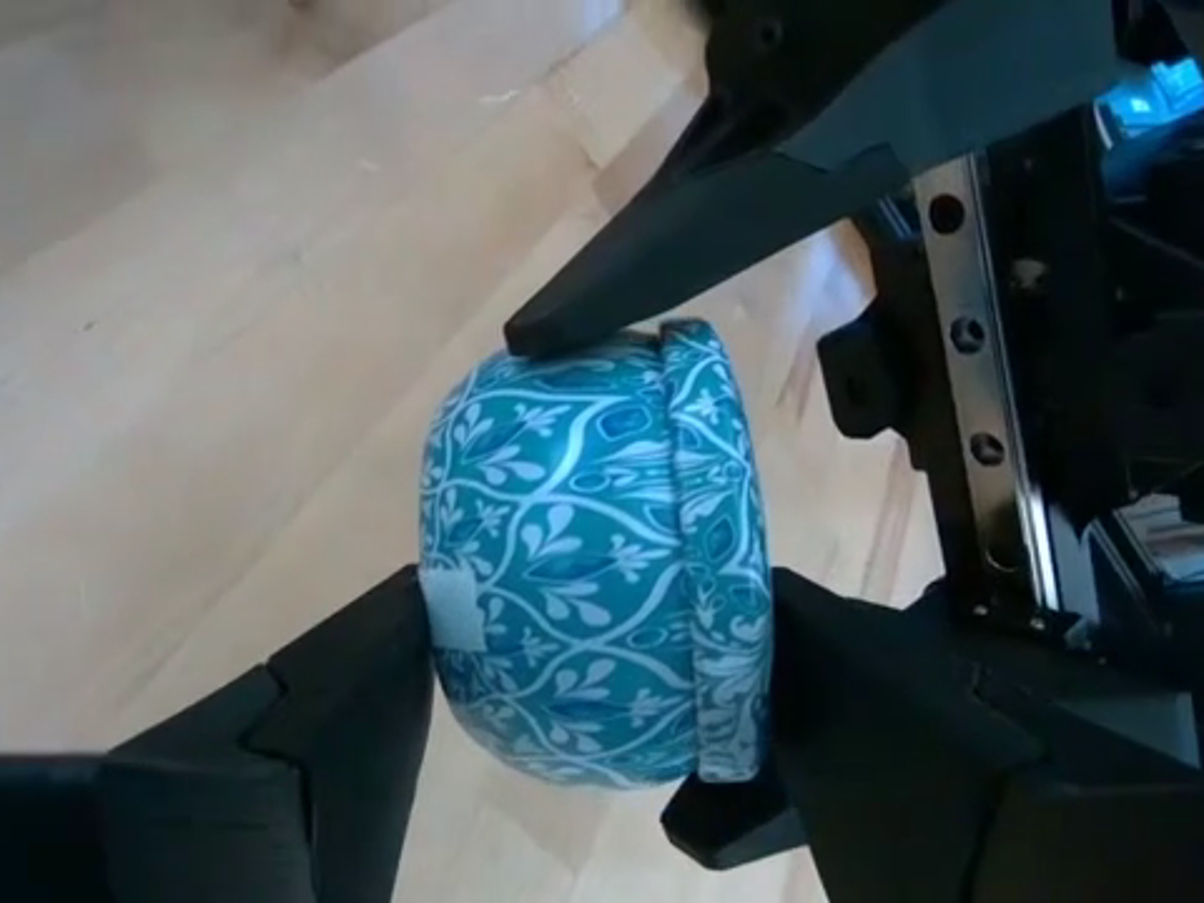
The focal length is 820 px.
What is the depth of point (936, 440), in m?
0.159
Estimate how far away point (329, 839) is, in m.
0.064
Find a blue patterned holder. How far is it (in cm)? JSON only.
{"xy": [595, 568], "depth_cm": 8.6}
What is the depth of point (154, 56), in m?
0.238
